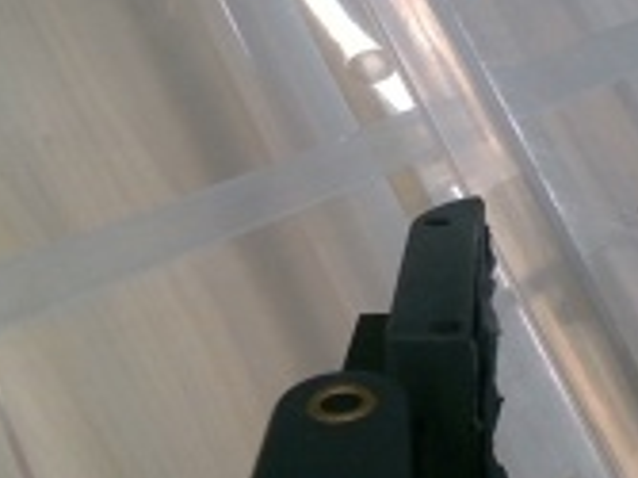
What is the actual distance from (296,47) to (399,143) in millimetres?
52

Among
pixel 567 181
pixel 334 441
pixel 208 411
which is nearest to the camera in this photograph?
pixel 334 441

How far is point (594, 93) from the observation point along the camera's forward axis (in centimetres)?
30.4

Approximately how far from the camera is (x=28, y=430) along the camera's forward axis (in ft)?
0.888

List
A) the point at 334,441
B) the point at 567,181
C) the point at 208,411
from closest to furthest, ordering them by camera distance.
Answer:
1. the point at 334,441
2. the point at 208,411
3. the point at 567,181

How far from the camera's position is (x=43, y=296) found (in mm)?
283

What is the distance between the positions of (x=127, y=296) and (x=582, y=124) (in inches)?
6.69

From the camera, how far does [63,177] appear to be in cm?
29.5

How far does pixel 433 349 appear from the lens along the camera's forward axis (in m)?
0.077

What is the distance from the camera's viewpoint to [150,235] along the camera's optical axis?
0.289 meters

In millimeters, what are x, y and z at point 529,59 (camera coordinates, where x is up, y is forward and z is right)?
(69, 307, 80)

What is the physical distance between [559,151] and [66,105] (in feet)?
0.564

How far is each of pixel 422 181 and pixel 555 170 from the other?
0.164ft

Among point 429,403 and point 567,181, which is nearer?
point 429,403

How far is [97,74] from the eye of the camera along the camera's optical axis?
1.005ft

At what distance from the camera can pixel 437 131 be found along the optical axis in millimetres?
300

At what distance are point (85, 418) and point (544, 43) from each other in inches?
8.07

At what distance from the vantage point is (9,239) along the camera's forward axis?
28.8 cm

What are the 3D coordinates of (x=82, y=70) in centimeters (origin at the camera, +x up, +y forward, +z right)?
(5.8, 30.6, -7.8)

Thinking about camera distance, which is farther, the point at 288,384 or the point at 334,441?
the point at 288,384

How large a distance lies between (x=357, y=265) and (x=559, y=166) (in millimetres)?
83

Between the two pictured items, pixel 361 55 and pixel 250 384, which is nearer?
pixel 250 384

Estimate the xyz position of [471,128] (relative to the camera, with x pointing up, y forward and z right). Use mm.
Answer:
(41, 299, 56)
